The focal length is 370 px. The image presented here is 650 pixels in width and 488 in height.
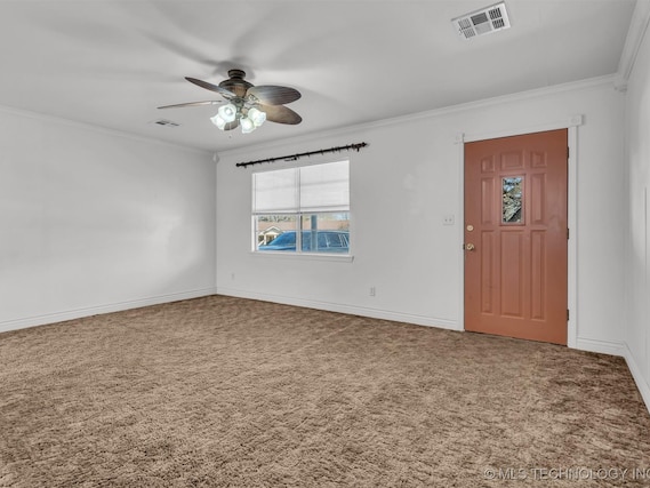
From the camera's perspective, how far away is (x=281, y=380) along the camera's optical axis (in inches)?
109

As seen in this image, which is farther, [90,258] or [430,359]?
[90,258]

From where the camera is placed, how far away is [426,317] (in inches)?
169

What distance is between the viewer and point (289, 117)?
3.33m

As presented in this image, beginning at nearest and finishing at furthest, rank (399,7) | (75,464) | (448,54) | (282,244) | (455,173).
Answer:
(75,464) < (399,7) < (448,54) < (455,173) < (282,244)

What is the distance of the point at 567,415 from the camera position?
221 centimetres

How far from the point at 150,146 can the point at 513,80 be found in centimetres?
476

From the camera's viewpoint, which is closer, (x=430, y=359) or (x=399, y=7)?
(x=399, y=7)

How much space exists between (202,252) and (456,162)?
14.0 ft

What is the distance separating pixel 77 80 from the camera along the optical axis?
3.37 m

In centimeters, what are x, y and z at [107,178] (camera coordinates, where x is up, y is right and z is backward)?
(88, -292, -504)

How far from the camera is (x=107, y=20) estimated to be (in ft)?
7.92

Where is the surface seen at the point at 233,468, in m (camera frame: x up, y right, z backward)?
(-1.04, -0.43, -1.74)

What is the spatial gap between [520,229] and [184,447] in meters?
3.44

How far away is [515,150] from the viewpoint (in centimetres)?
373

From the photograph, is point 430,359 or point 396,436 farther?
point 430,359

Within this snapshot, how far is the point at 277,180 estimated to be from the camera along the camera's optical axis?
5.79m

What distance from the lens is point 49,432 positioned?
205 centimetres

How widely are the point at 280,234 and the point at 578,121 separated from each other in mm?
4023

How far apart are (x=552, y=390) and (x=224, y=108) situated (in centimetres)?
322

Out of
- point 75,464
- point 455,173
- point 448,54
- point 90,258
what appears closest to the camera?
point 75,464

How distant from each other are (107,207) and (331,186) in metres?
3.04

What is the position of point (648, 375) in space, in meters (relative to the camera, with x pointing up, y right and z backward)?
(-0.82, 2.02, -2.31)
